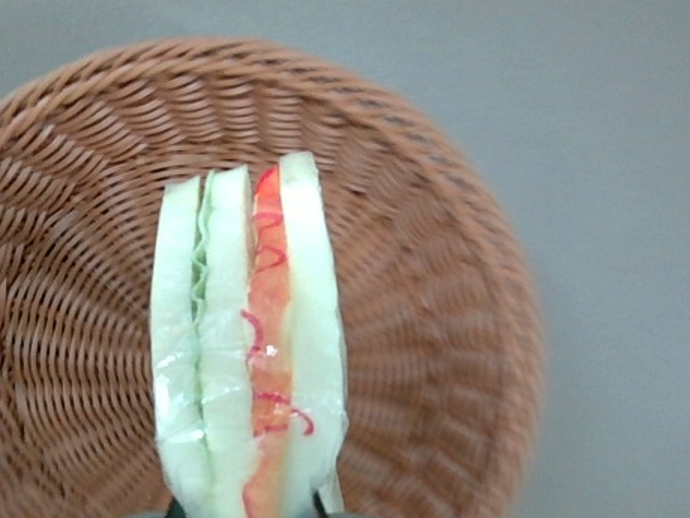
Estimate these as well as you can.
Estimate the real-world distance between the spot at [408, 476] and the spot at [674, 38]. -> distance from the spot at [408, 476] to the spot at [674, 38] is roughly 10.2 inches
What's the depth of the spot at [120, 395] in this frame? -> From the lens, the spot at [120, 395] is about 11.2 inches away.
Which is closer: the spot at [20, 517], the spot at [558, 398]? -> Weighing the spot at [20, 517] against the spot at [558, 398] for camera distance, the nearer is the spot at [20, 517].
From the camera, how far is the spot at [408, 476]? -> The spot at [408, 476] appears at a camera distance of 11.7 inches.
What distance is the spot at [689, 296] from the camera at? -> The camera sees the spot at [689, 296] at a depth of 12.9 inches.
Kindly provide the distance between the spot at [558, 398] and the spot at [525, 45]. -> Between the spot at [558, 398] and the spot at [525, 45], the distance is 7.3 inches.
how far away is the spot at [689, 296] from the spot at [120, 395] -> Between the spot at [120, 395] and the spot at [689, 296], the distance is 12.1 inches.
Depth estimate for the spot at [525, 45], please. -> Seen from the camera, the spot at [525, 45] lies at a depth of 12.0 inches.
